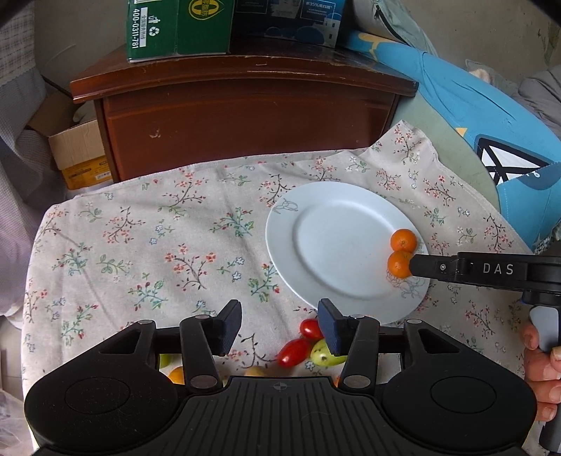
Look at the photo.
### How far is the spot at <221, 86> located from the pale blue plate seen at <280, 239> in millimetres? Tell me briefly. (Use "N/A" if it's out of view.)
My estimate is 195 mm.

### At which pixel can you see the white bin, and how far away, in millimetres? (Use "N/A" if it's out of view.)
N/A

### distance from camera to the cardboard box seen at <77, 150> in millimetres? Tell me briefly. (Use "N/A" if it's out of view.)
335 mm.

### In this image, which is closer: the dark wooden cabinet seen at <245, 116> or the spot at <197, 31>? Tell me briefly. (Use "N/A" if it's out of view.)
Pretty sure it's the spot at <197, 31>.

